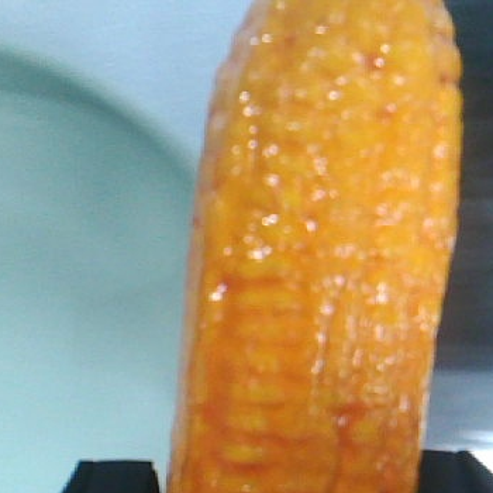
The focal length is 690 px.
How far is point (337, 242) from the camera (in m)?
0.083
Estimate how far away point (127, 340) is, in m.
0.204
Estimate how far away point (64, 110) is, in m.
0.195
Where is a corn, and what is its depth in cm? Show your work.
Pixel: (328, 186)
Endpoints: (184, 326), (432, 351)
Size in the image = sqrt((432 - 184)^2 + (351 - 326)^2) = 249 px
True size ≈ 3.2 cm
Depth = focal length * true size / size in the image = 690 * 3.2 / 249 = 8.9 cm
